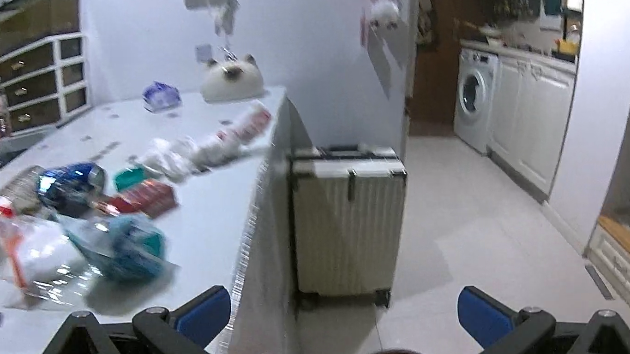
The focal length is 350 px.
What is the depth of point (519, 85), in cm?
201.1
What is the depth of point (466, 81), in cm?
269.3
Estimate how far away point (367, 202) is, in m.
1.03
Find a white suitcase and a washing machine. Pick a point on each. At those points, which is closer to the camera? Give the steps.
White suitcase: at (348, 194), depth ≈ 101.1 cm
Washing machine: at (479, 67), depth ≈ 248.6 cm
Compare the depths: 101.1 < 248.6
Answer: white suitcase
